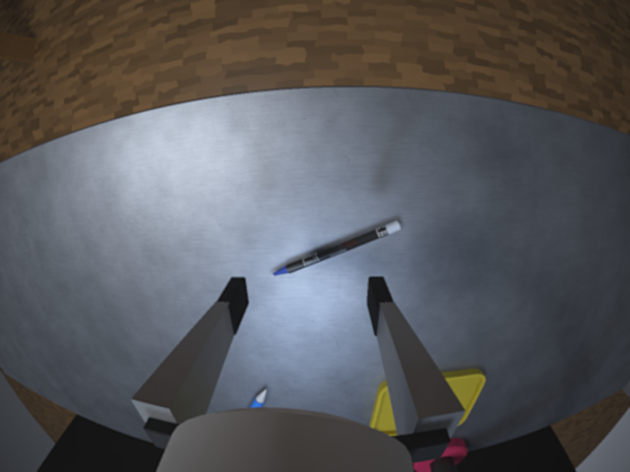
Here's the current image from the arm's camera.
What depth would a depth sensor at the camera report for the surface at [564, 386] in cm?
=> ~30.1 cm.
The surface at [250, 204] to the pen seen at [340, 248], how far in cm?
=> ~8.1 cm.
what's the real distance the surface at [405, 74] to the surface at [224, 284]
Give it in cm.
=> ~100.7 cm.
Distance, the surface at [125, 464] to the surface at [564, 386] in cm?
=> ~110.8 cm.
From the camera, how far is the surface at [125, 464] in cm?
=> ~54.1 cm.
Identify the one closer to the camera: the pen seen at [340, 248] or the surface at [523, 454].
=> The pen seen at [340, 248].
